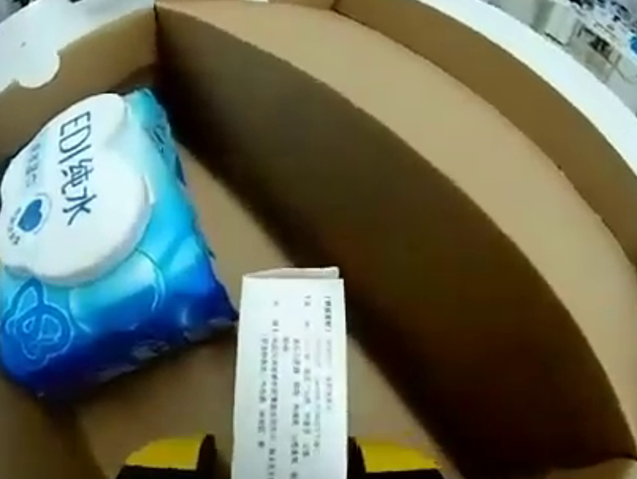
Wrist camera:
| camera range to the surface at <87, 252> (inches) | 4 |
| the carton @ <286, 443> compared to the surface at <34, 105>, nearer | carton @ <286, 443> |
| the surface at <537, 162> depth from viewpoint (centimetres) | 14 |
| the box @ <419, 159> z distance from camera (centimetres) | 8 |
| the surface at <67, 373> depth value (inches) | 4 |
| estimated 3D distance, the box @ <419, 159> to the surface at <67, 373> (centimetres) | 14 |
